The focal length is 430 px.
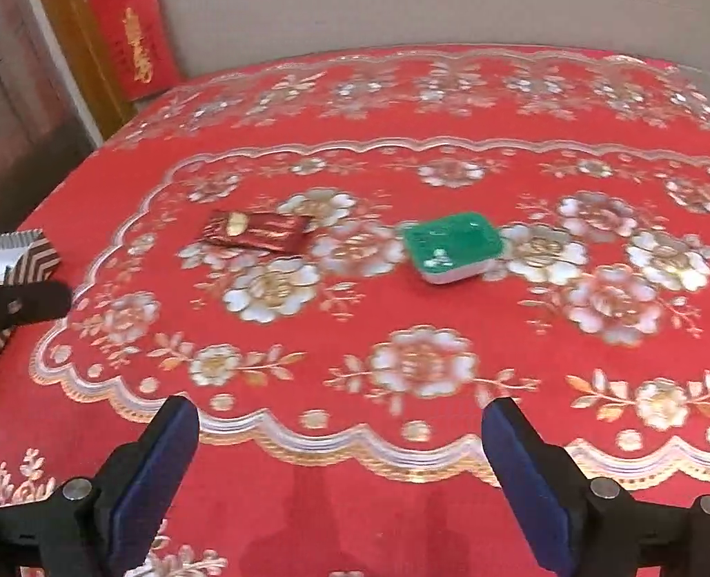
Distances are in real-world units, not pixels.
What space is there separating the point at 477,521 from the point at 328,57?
0.620 m

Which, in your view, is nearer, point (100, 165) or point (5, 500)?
point (5, 500)

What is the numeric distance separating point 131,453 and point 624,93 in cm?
52.8

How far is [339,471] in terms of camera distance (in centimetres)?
17.4

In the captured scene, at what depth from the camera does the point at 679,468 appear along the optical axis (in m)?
0.137

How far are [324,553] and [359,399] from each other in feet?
0.245

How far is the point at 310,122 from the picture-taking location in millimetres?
415

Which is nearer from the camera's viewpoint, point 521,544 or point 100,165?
point 521,544

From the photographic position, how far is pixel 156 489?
0.262ft

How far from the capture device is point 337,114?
0.416 metres

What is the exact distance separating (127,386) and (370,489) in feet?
0.507

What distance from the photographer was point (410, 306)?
0.754 feet

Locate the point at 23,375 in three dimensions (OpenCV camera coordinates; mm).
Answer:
(-247, 66, 241)

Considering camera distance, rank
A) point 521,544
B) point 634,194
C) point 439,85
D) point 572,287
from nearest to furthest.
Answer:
1. point 521,544
2. point 572,287
3. point 634,194
4. point 439,85

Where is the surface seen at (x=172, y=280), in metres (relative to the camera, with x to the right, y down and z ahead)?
(-0.128, -0.006, 0.279)

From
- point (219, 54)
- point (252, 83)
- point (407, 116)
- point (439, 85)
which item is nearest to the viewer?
point (407, 116)

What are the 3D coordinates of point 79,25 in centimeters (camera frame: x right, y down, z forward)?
(-52.6, -51.1, 57.3)

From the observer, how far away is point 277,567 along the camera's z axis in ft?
0.481

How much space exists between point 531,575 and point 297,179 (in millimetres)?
316

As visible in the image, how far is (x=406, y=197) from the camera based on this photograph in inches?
11.71

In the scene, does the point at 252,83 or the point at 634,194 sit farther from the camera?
the point at 252,83

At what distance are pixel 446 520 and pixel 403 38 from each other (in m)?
0.624

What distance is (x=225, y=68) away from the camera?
0.655 metres
